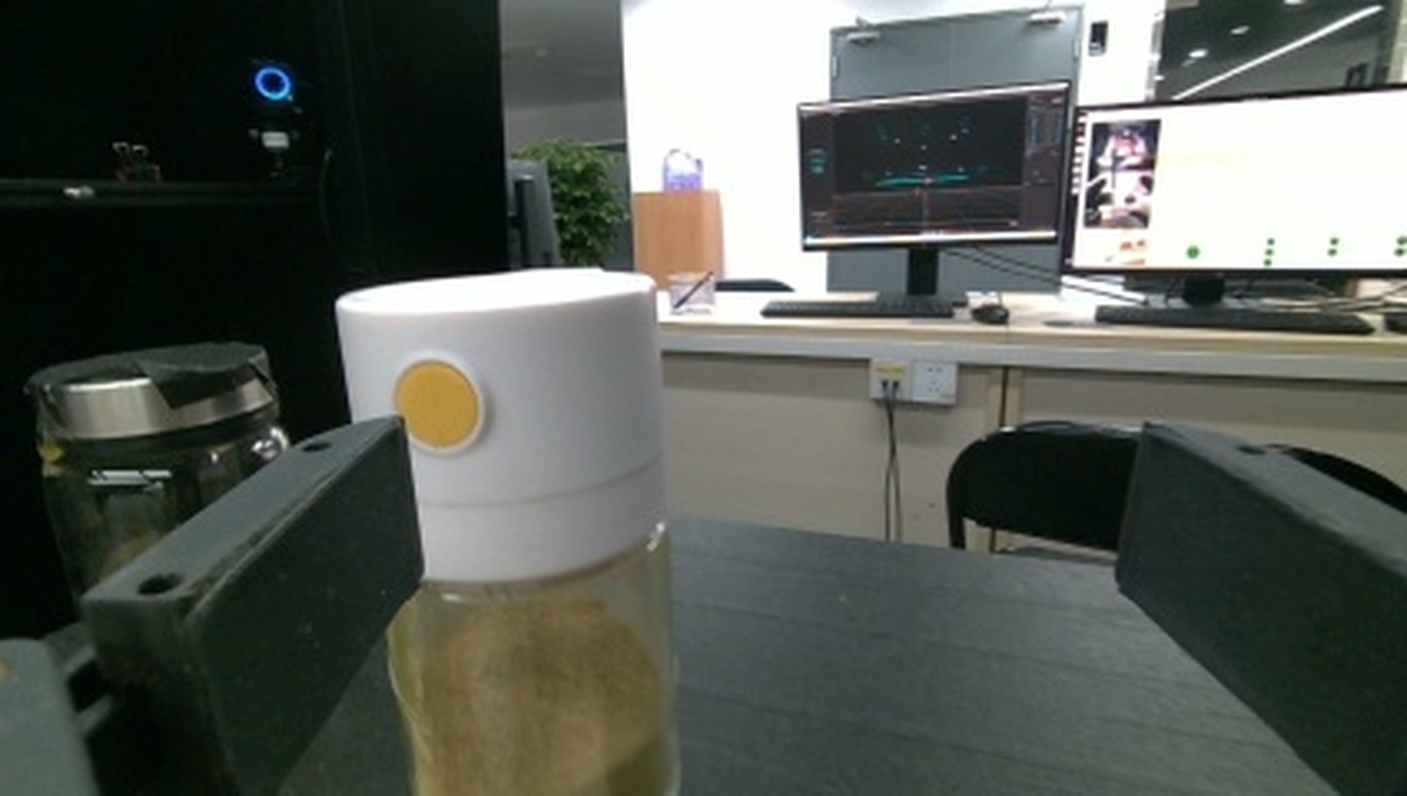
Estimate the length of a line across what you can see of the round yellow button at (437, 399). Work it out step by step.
Actual span ≈ 1.4 cm
Edge pixels: (419, 363), (459, 443)
Span in the image = √((459 − 419)² + (443 − 363)²) = 89 px
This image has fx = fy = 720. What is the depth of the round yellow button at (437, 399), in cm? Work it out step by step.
Depth = focal length × actual span ÷ span in the image = 720 × 1.4 ÷ 89 = 11.3 cm
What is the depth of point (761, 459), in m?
1.625
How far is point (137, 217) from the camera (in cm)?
115.9
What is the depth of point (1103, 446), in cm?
73.1
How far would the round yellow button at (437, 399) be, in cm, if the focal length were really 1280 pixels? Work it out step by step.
Depth = focal length × actual span ÷ span in the image = 1280 × 1.4 ÷ 89 = 20.1 cm
